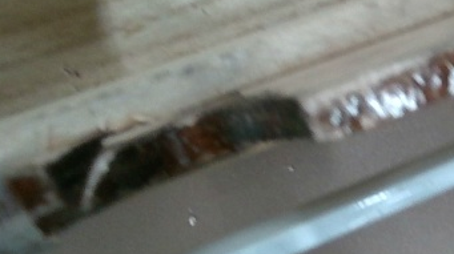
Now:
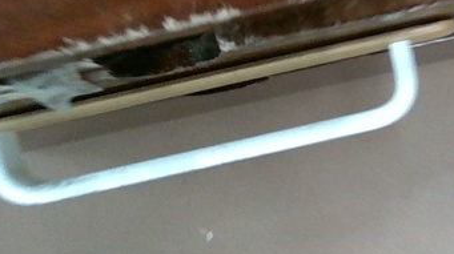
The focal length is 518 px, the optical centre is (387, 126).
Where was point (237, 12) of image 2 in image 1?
moved
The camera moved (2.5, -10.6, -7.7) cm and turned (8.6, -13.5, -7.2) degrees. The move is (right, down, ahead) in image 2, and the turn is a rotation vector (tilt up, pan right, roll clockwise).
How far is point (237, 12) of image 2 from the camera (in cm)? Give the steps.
Same point in image 1: it moved, so can't triangulate
Depth ≈ 13.6 cm
